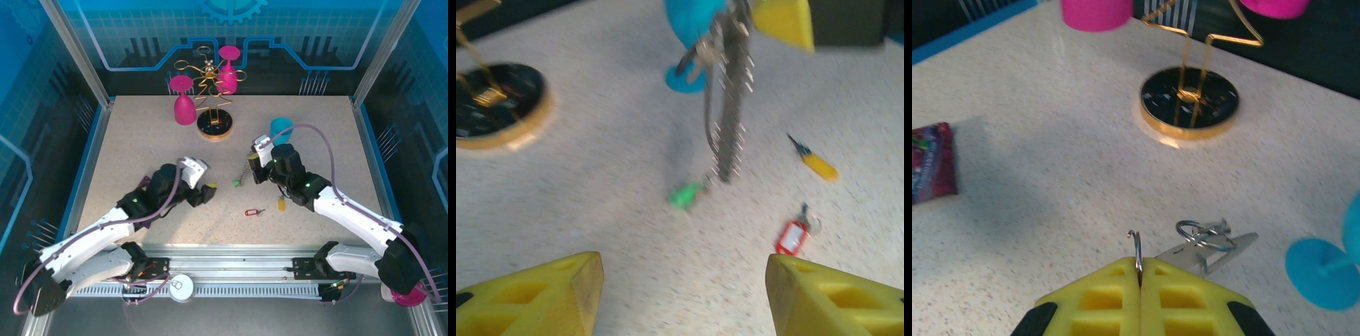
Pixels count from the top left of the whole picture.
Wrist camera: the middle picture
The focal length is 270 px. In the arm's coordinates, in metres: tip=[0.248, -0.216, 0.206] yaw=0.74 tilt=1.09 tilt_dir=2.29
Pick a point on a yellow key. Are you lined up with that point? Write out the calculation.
Yellow key: pixel (819, 164)
Spot straight below the gripper: (673, 325)
Gap right in the picture ≈ 0.182 m
Gap up in the picture ≈ 0.183 m
Picture right, in the arm's axes = (cos(yaw), sin(yaw)) = (cos(0.74), sin(0.74)) = (0.738, 0.674)
Picture up, in the arm's axes = (-sin(yaw), cos(yaw)) = (-0.674, 0.738)
Move = gap right * picture right + gap up * picture up = 0.182 * (0.738, 0.674) + 0.183 * (-0.674, 0.738) = (0.011, 0.258) m
Target = tip + move = (0.248, -0.216) + (0.011, 0.258) = (0.259, 0.042) m
Distance to move = sqrt(0.011^2 + 0.258^2) = 0.258 m
Lined up (within 0.02 m)? 0.258 >= 0.02, so no
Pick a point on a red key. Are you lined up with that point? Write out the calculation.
Red key: pixel (792, 237)
Spot straight below the gripper: (673, 325)
Gap right in the picture ≈ 0.128 m
Gap up in the picture ≈ 0.087 m
Picture right, in the arm's axes = (cos(yaw), sin(yaw)) = (cos(0.74), sin(0.74)) = (0.738, 0.674)
Picture up, in the arm's axes = (-sin(yaw), cos(yaw)) = (-0.674, 0.738)
Move = gap right * picture right + gap up * picture up = 0.128 * (0.738, 0.674) + 0.087 * (-0.674, 0.738) = (0.036, 0.150) m
Target = tip + move = (0.248, -0.216) + (0.036, 0.150) = (0.284, -0.066) m
Distance to move = sqrt(0.036^2 + 0.150^2) = 0.154 m
Lined up (within 0.02 m)? 0.154 >= 0.02, so no
